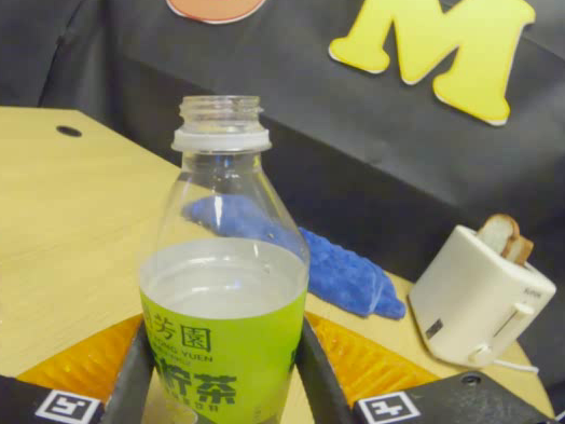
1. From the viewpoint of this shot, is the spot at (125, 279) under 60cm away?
yes
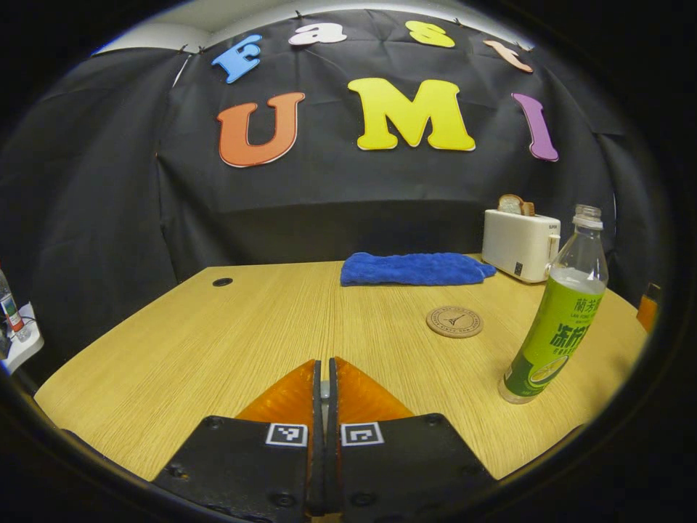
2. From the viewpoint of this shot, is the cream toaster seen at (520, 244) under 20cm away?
no
